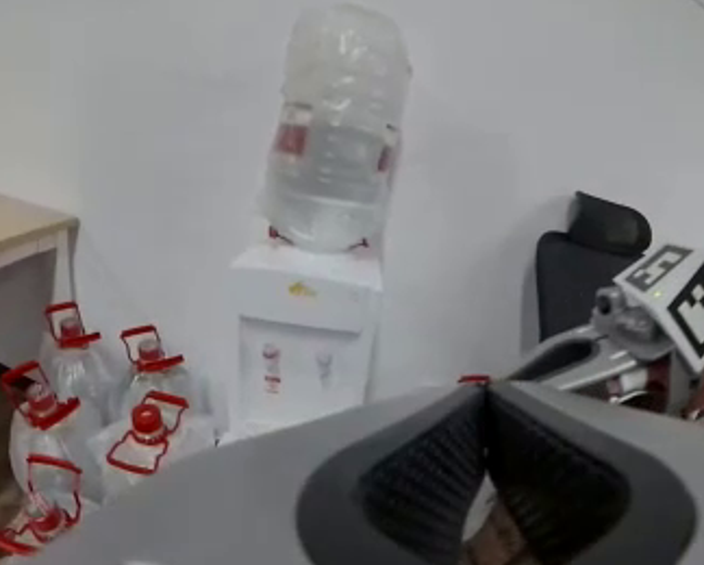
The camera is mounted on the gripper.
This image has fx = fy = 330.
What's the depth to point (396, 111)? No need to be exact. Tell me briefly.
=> Roughly 64 centimeters from the viewpoint.
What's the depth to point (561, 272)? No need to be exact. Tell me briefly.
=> Roughly 83 centimeters from the viewpoint.
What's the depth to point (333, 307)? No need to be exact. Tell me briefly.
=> Roughly 67 centimeters from the viewpoint.
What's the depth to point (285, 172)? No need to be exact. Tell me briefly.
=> Roughly 64 centimeters from the viewpoint.
